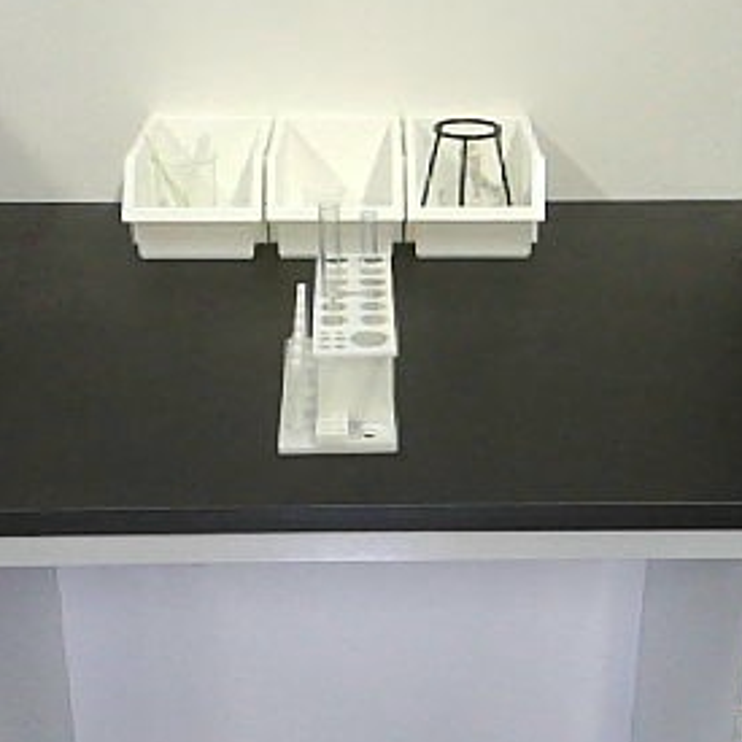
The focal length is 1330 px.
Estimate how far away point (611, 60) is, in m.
1.62
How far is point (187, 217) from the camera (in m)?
1.48
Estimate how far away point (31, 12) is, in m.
1.61
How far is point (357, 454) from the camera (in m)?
1.10
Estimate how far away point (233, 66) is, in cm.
162.4
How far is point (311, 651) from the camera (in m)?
1.53
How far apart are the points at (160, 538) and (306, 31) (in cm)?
78.6
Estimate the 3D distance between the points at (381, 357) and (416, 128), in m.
0.62
